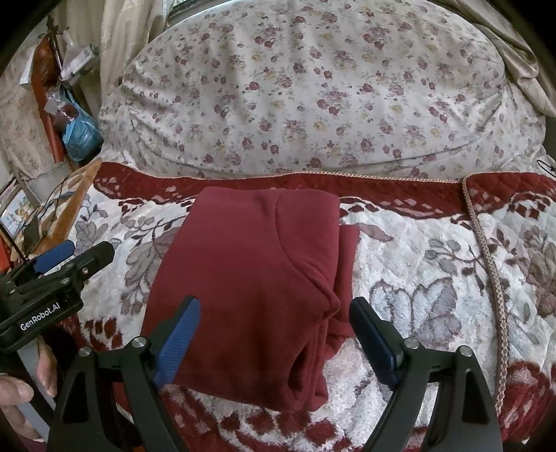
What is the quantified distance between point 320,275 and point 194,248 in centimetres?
12.1

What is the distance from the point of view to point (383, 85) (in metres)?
0.334

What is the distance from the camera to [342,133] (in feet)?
1.254

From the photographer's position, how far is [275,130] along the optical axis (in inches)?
16.55

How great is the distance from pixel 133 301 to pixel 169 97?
1.894ft

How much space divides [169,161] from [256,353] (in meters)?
0.574

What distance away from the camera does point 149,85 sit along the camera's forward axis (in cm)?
46.3

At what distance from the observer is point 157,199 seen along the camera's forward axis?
437 millimetres

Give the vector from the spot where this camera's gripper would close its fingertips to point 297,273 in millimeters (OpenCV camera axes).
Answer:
(17, -10, 33)

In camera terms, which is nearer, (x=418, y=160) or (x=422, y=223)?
(x=422, y=223)

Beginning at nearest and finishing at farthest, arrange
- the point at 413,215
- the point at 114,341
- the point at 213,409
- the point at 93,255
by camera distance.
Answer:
the point at 93,255
the point at 213,409
the point at 114,341
the point at 413,215

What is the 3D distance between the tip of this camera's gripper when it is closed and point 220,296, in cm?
5.7

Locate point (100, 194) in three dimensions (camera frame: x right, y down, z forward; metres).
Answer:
(-0.501, -0.131, 0.456)

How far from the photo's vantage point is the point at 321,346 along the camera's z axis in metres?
0.148

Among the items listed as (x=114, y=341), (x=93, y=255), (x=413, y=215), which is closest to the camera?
(x=93, y=255)

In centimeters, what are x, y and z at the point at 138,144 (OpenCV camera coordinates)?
(-44.1, -30.8, 54.1)

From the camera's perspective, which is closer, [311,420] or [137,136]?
[311,420]

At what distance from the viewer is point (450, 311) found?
0.542ft

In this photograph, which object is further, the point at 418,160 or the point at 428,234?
the point at 418,160

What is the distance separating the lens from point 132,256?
30.3 centimetres

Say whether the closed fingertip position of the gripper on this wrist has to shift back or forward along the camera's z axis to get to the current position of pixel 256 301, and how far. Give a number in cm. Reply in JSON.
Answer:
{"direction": "forward", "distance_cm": 2.5}

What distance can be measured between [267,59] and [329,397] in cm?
60.2

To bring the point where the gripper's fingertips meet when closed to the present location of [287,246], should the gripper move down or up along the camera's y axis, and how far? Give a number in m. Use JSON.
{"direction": "up", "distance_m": 0.030}

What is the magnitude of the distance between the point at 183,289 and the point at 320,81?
0.470 meters

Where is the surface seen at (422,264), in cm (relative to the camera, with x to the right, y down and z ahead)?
(18.5, 3.0, 22.1)

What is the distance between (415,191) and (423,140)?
11.8cm

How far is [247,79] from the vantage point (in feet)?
1.291
